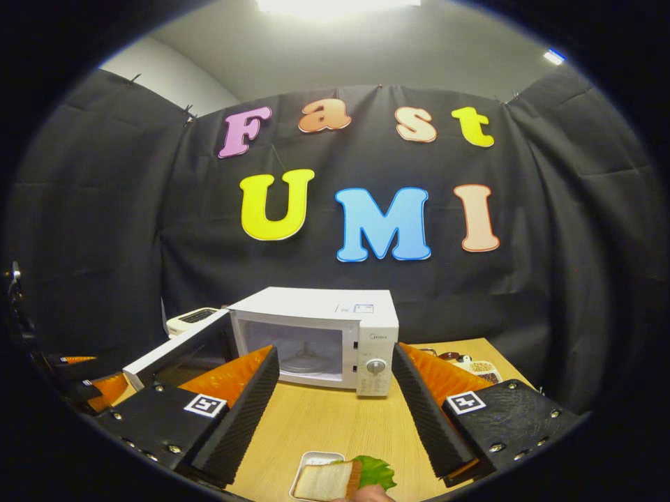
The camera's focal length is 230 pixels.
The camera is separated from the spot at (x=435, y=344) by 70.8 centimetres.
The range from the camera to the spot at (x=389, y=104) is 81.6 centimetres.
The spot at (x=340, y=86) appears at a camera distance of 85.7 centimetres.
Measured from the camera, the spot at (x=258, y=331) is 51.6 centimetres away.
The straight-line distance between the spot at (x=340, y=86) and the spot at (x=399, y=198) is 77.5 centimetres.
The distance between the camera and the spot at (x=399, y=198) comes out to 79.2 centimetres.
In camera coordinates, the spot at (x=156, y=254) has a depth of 81.5 centimetres.
